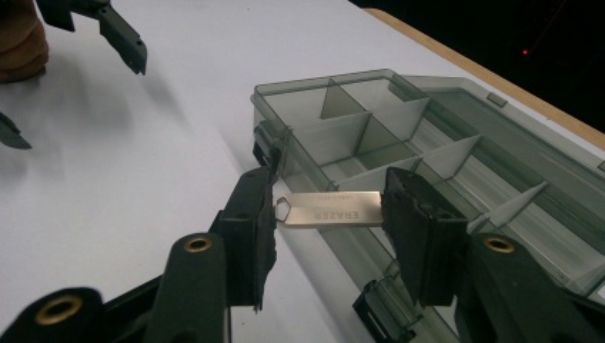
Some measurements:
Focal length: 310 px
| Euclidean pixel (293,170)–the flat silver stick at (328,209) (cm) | 9.6 |
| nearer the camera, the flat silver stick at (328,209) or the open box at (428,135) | flat silver stick |
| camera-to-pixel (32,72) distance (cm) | 24.6 |
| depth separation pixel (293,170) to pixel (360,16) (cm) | 31.3 |
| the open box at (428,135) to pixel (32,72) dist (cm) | 32.2 |
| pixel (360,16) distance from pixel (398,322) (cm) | 49.3 |
